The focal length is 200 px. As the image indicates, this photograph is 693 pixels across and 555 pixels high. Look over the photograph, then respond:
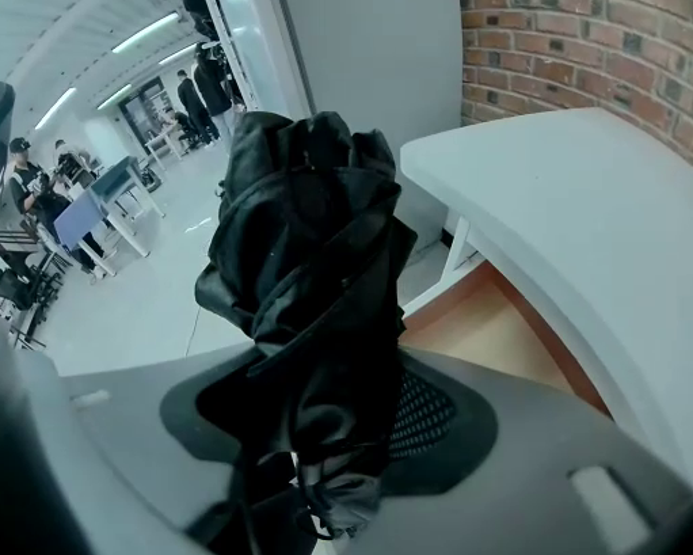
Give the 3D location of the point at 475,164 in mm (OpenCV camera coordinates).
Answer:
(87, -71, 111)

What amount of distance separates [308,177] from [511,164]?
0.453ft

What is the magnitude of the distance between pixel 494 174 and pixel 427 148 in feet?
0.159

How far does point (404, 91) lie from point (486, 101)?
321 millimetres

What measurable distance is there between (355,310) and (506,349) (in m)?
0.282

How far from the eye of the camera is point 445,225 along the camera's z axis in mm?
905

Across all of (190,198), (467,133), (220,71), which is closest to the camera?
(467,133)

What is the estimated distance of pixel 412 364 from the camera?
89 millimetres

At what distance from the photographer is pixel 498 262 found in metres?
0.157

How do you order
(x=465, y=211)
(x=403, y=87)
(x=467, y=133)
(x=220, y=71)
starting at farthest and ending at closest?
(x=220, y=71), (x=403, y=87), (x=467, y=133), (x=465, y=211)

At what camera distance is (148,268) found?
140.6 centimetres

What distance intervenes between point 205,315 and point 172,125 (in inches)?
202.59

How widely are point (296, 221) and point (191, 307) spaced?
1.421 metres

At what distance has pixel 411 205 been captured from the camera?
693 millimetres

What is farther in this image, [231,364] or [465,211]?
[465,211]

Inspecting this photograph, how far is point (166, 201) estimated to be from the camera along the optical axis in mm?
2169

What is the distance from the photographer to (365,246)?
0.088 m

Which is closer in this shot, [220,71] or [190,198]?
[220,71]

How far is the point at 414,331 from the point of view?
318 millimetres

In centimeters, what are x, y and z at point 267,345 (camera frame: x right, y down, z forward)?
(-3.4, 3.1, 8.6)

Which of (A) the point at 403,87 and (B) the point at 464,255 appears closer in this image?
(B) the point at 464,255

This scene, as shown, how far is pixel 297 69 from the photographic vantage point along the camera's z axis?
25.1 cm

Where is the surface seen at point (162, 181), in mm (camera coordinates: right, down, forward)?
(-3616, -1777, 2807)
